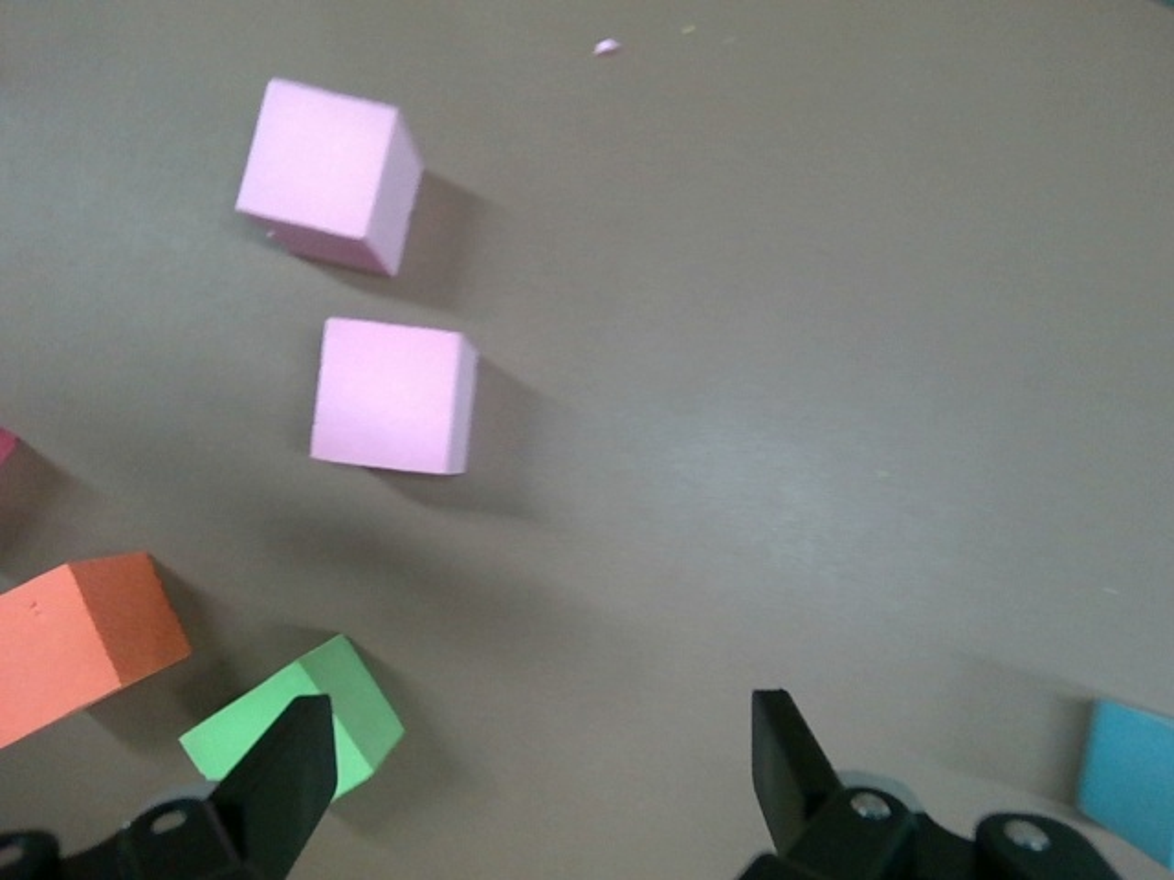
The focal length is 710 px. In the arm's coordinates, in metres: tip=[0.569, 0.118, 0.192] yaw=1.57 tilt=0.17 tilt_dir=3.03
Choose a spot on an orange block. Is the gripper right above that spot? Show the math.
Orange block: pixel (87, 627)
Going straight down, the gripper lands at: (559, 581)
Offset right in the picture: about -0.202 m
Offset up in the picture: about -0.009 m
Picture right, in the arm's axes = (cos(yaw), sin(yaw)) = (cos(1.57), sin(1.57)) = (0.001, 1.000)
Picture up, in the arm's axes = (-sin(yaw), cos(yaw)) = (-1.000, 0.001)
Move = offset right * picture right + offset up * picture up = -0.202 * (0.001, 1.000) + (-0.009) * (-1.000, 0.001) = (0.009, -0.202) m
Goal = tip + move = (0.569, 0.118) + (0.009, -0.202) = (0.578, -0.084) m
Distance to move = sqrt(0.009^2 + (-0.202)^2) = 0.202 m
Lined up (within 0.02 m)? 0.202 >= 0.02, so no
